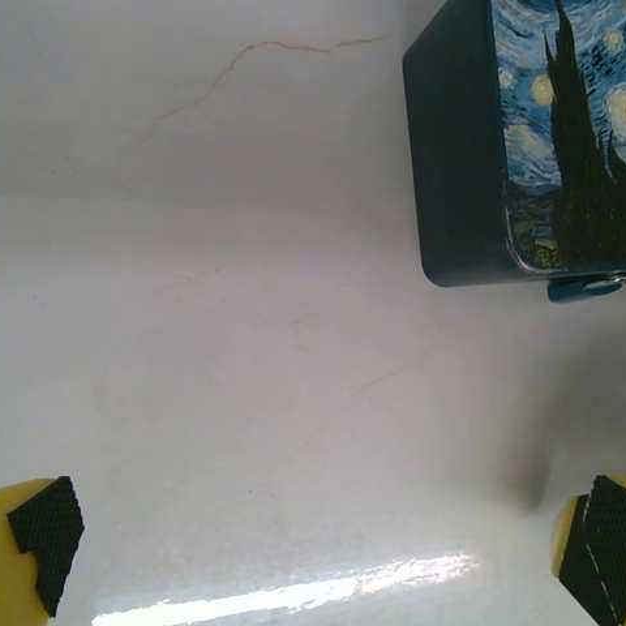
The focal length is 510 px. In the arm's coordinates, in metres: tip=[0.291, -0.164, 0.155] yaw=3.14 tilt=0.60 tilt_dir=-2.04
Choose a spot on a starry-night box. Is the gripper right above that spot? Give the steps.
Starry-night box: at (581, 131)
Going straight down, the gripper lands at: (235, 418)
Offset right in the picture ≈ 0.120 m
Offset up in the picture ≈ 0.109 m
Picture right, in the arm's axes = (cos(yaw), sin(yaw)) = (cos(3.14), sin(3.14)) = (-1.000, 0.002)
Picture up, in the arm's axes = (-sin(yaw), cos(yaw)) = (-0.002, -1.000)
Move = offset right × picture right + offset up × picture up = 0.120 × (-1.000, 0.002) + 0.109 × (-0.002, -1.000) = (-0.120, -0.109) m
Goal = tip + move = (0.291, -0.164) + (-0.120, -0.109) = (0.171, -0.273) m
Length of the move = √((-0.120)² + (-0.109)²) = 0.162 m
Lined up (within 0.02 m)? 0.162 ≥ 0.02, so no
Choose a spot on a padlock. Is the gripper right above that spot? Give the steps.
Padlock: at (587, 288)
Going straight down, the gripper lands at: (235, 418)
Offset right in the picture ≈ 0.172 m
Offset up in the picture ≈ 0.057 m
Picture right, in the arm's axes = (cos(yaw), sin(yaw)) = (cos(3.14), sin(3.14)) = (-1.000, 0.002)
Picture up, in the arm's axes = (-sin(yaw), cos(yaw)) = (-0.002, -1.000)
Move = offset right × picture right + offset up × picture up = 0.172 × (-1.000, 0.002) + 0.057 × (-0.002, -1.000) = (-0.172, -0.057) m
Goal = tip + move = (0.291, -0.164) + (-0.172, -0.057) = (0.119, -0.221) m
Length of the move = √((-0.172)² + (-0.057)²) = 0.181 m
Lined up (within 0.02 m)? 0.181 ≥ 0.02, so no
